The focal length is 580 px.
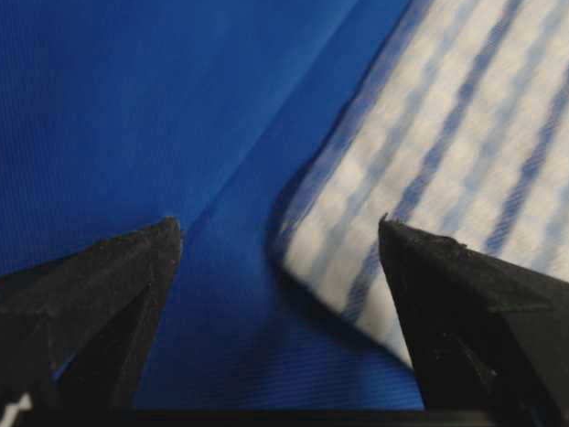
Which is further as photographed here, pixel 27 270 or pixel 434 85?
pixel 434 85

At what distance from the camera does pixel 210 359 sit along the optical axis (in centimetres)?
15.0

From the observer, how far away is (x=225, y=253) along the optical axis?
0.157 m

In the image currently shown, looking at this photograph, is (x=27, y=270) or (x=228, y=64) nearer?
(x=27, y=270)

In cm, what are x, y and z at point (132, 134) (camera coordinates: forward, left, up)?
(16.5, 4.3, 2.2)

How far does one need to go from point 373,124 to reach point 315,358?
0.208 feet

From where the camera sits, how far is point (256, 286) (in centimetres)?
15.4

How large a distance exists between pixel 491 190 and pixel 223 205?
0.232 ft

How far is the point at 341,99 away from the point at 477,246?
0.053 meters

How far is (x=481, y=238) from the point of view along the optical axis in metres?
0.147

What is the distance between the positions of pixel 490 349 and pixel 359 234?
5.9cm

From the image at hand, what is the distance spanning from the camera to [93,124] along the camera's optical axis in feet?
0.544

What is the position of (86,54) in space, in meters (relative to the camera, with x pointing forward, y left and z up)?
(0.172, 0.059, 0.047)

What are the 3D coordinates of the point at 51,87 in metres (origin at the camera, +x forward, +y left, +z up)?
(0.169, 0.068, 0.037)

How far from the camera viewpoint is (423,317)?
13.7 centimetres

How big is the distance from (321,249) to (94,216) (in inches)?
2.45

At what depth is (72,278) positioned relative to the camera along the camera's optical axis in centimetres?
11.0

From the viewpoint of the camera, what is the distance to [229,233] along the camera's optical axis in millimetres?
158

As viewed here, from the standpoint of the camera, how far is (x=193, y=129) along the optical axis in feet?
0.542

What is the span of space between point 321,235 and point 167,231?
0.040 m
